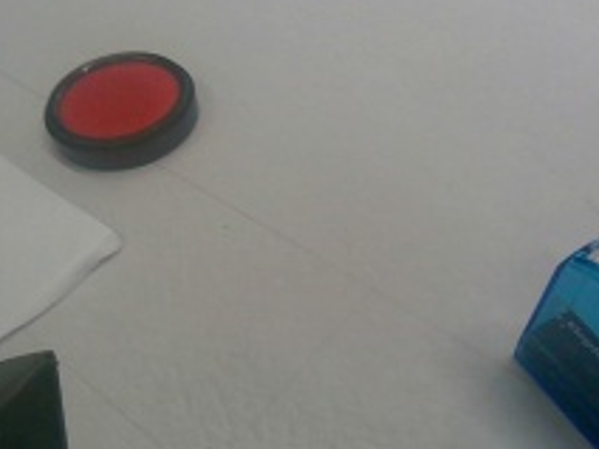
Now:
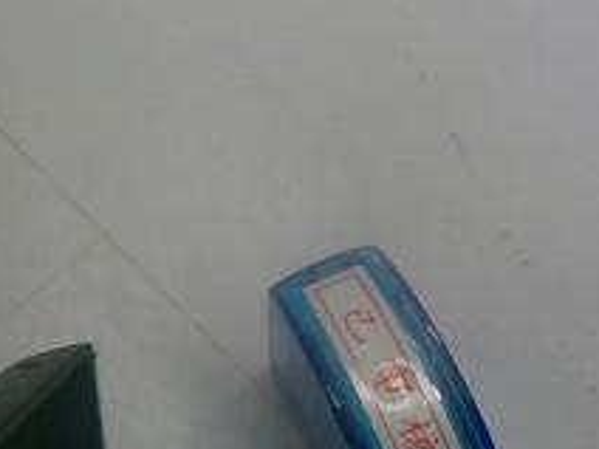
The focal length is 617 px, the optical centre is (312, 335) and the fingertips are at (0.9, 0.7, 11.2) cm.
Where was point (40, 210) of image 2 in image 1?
[323, 280]
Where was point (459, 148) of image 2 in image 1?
[594, 208]
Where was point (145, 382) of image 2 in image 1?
[429, 376]
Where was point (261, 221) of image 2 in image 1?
[474, 268]
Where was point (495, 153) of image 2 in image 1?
out of view
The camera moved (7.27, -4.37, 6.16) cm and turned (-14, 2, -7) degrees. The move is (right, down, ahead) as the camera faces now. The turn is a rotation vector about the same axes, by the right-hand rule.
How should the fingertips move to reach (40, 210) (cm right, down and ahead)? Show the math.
Match in image 1: (323, 280)
Lens distortion: small
Corrected for the turn = (323, 280) rotated by (14, -2, 7) degrees = (318, 122)
Parallax in x = 318 − 40 = 278 px
Pixels from centre = 318 − 312 = 6 px
Depth = (focal length × move right − pixels from centre × move ahead) ÷ parallax = (617 × 7.27 − 6 × 6.16) ÷ 278 = (4485.59 − 36.96) ÷ 278 = 4448.63 ÷ 278 = 16.0 cm
Right of the camera = (x − centre x) × depth ÷ focal length = (40 − 312) × 16.0 ÷ 617 = -7.1 cm
Down from the camera = (y − centre y) × depth ÷ focal length = (210 − 335) × 16.0 ÷ 617 = -3.2 cm
Offset = (right, down, depth) − fingertips = (-7.1, -3.2, 16.0) − (0.9, 0.7, 11.2) = (-8.0, -3.9, 4.8) cm
Would the fingertips close on that exact spot? no
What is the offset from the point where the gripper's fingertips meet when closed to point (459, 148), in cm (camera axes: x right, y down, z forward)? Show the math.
Match in image 1: (594, 208)
Lens distortion: small
Corrected for the turn = (594, 208) rotated by (14, -2, 7) degrees = (613, 81)
Parallax in x = 613 − 459 = 154 px
Pixels from centre = 613 − 312 = 301 px
Depth = (focal length × move right − pixels from centre × move ahead) ÷ parallax = (617 × 7.27 − 301 × 6.16) ÷ 154 = (4485.59 − 1854.16) ÷ 154 = 2631.43 ÷ 154 = 17.1 cm
Right of the camera = (x − centre x) × depth ÷ focal length = (459 − 312) × 17.1 ÷ 617 = 4.1 cm
Down from the camera = (y − centre y) × depth ÷ focal length = (148 − 335) × 17.1 ÷ 617 = -5.2 cm
Offset = (right, down, depth) − fingertips = (4.1, -5.2, 17.1) − (0.9, 0.7, 11.2) = (3.2, -5.9, 5.9) cm
Would the fingertips close on that exact spot? no
